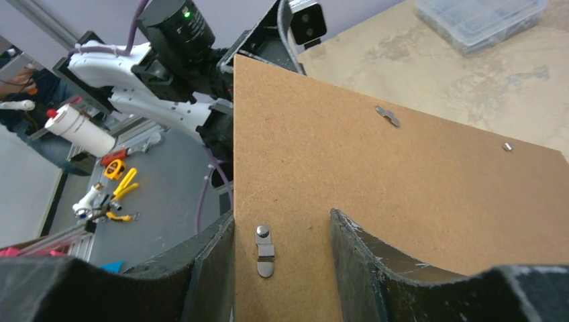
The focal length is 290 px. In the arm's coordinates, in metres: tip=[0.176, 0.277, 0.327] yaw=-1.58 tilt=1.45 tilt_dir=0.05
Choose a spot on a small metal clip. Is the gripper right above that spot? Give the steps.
Small metal clip: pixel (266, 261)
Going straight down, the gripper lands at: (286, 216)
Gap right in the image ≈ -0.003 m
Gap up in the image ≈ -0.026 m
Image right, in the arm's axes = (cos(yaw), sin(yaw)) = (cos(-1.58), sin(-1.58)) = (-0.009, -1.000)
Image up, in the arm's axes = (-sin(yaw), cos(yaw)) = (1.000, -0.009)
Move = gap right × image right + gap up × image up = -0.003 × (-0.009, -1.000) + (-0.026) × (1.000, -0.009) = (-0.026, 0.003) m
New position = tip + move = (0.176, 0.277) + (-0.026, 0.003) = (0.150, 0.280) m
Length of the move = √((-0.026)² + 0.003²) = 0.026 m
Lined up (within 0.02 m)? 0.026 ≥ 0.02, so no
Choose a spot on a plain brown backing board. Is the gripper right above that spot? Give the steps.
Plain brown backing board: pixel (463, 201)
Going straight down, the gripper lands at: (286, 216)
Gap right in the image ≈ 0.095 m
Gap up in the image ≈ 0.037 m
Image right, in the arm's axes = (cos(yaw), sin(yaw)) = (cos(-1.58), sin(-1.58)) = (-0.009, -1.000)
Image up, in the arm's axes = (-sin(yaw), cos(yaw)) = (1.000, -0.009)
Move = gap right × image right + gap up × image up = 0.095 × (-0.009, -1.000) + 0.037 × (1.000, -0.009) = (0.036, -0.095) m
New position = tip + move = (0.176, 0.277) + (0.036, -0.095) = (0.212, 0.182) m
Length of the move = √(0.036² + (-0.095)²) = 0.102 m
Lined up (within 0.02 m)? 0.102 ≥ 0.02, so no
